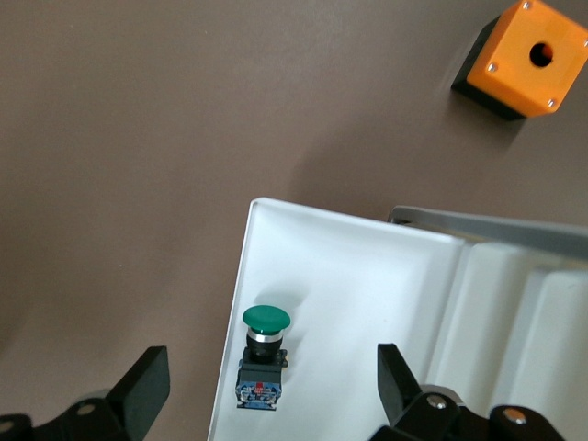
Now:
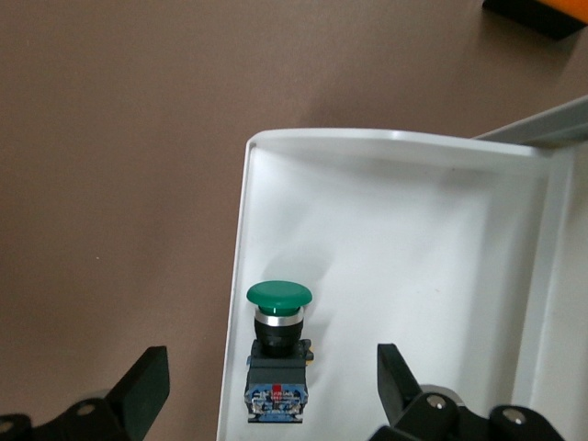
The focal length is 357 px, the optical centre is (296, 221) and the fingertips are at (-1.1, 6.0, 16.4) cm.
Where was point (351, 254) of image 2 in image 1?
[322, 289]
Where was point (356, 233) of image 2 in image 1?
[328, 275]
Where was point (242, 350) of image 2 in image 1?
[235, 353]
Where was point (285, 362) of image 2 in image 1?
[267, 367]
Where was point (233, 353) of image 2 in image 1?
[229, 354]
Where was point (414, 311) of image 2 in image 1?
[366, 335]
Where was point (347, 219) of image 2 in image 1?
[322, 263]
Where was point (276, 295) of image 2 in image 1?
[264, 320]
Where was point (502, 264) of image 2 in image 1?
[434, 305]
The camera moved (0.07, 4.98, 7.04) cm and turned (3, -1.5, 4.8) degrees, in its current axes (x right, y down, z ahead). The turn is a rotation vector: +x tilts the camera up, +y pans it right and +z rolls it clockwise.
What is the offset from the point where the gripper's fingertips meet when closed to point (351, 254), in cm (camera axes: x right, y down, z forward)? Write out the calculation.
Match in image 1: (322, 289)
Lens distortion: small
With the camera's turn undone = (322, 289) rotated by (-3, 1.5, -4.8) degrees = (338, 306)
Parallax in y = 306 - 254 = 52 px
Pixels from centre = 306 - 221 = 85 px
Depth = (focal length · move down - pixels from centre · move ahead) / parallax = (357 · 4.98 - 85 · 7.04) / 52 = (1777.86 - 598.4) / 52 = 1179.46 / 52 = 22.7 cm
Right of the camera = (x - centre x) · depth / focal length = (351 - 296) · 22.7 / 357 = 3.5 cm
Down from the camera = (y - centre y) · depth / focal length = (254 - 221) · 22.7 / 357 = 2.1 cm
From the fingertips = (right, down, depth) - fingertips = (3.5, 2.1, 22.7) - (-1.1, 6.0, 16.4) = (4.6, -3.9, 6.3) cm
Would closing now pinch that exact spot? no
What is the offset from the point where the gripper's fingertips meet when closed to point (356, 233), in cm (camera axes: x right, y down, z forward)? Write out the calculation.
Match in image 1: (328, 275)
Lens distortion: small
With the camera's turn undone = (328, 275) rotated by (-3, 1.5, -4.8) degrees = (343, 291)
Parallax in y = 291 - 233 = 58 px
Pixels from centre = 291 - 221 = 70 px
Depth = (focal length · move down - pixels from centre · move ahead) / parallax = (357 · 4.98 - 70 · 7.04) / 58 = (1777.86 - 492.8) / 58 = 1285.06 / 58 = 22.2 cm
Right of the camera = (x - centre x) · depth / focal length = (356 - 296) · 22.2 / 357 = 3.7 cm
Down from the camera = (y - centre y) · depth / focal length = (233 - 221) · 22.2 / 357 = 0.7 cm
From the fingertips = (right, down, depth) - fingertips = (3.7, 0.7, 22.2) - (-1.1, 6.0, 16.4) = (4.8, -5.3, 5.8) cm
Would closing now pinch that exact spot? no
